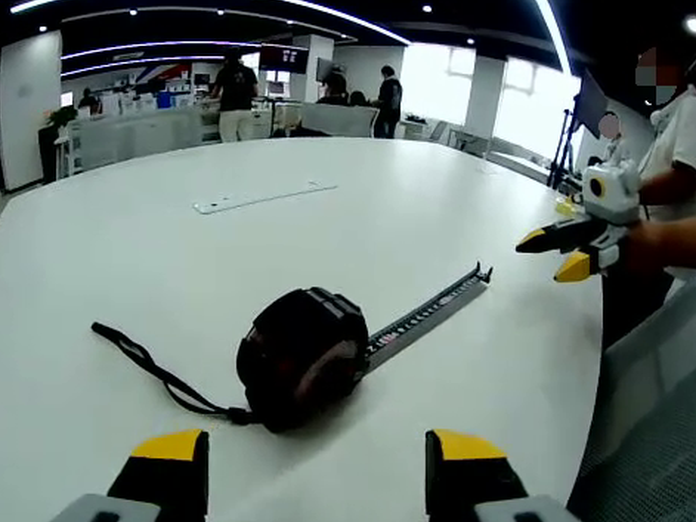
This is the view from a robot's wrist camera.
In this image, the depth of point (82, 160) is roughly 705 millimeters.
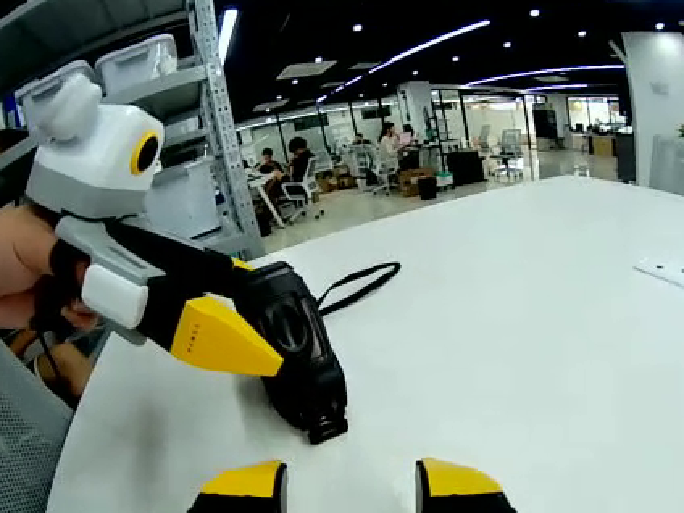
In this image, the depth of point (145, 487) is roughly 145 millimeters.
